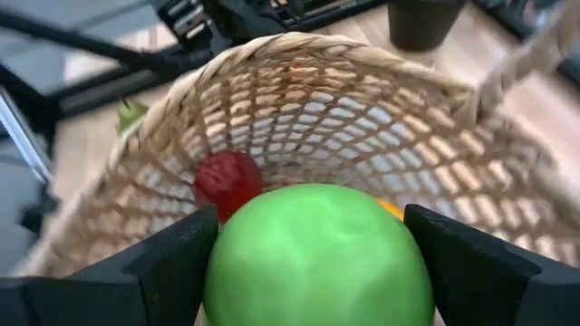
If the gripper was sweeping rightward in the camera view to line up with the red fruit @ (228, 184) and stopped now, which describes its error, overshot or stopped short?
overshot

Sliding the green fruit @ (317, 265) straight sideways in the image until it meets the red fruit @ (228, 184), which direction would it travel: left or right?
left

